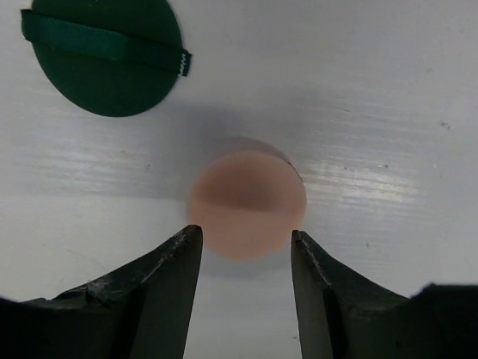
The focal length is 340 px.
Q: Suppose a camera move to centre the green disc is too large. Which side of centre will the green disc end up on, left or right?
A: right
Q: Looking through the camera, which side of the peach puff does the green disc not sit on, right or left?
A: right
